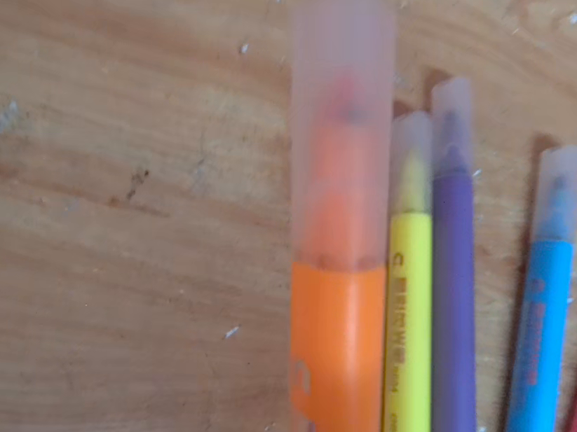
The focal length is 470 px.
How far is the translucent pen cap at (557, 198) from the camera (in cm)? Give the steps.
Actual size ≈ 3.5 cm
Edge pixels: (553, 240), (562, 147)
Size in the image = √((562 − 553)² + (240 − 147)²) = 93 px
Depth = focal length × actual size ÷ size in the image = 470 × 3.5 ÷ 93 = 17.7 cm
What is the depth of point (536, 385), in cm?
16.3
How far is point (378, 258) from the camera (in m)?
0.070
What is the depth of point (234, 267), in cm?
16.8
